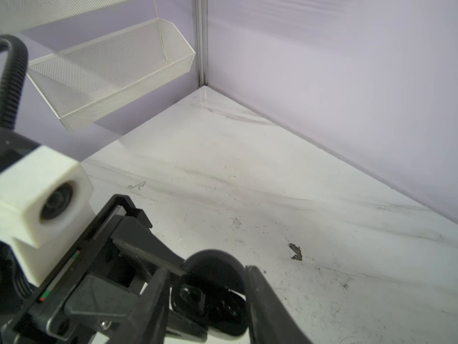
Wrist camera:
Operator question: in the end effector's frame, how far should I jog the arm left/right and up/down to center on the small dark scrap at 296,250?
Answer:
It's 0.175 m right and 0.213 m down.
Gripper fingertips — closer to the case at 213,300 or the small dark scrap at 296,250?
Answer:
That would be the case.
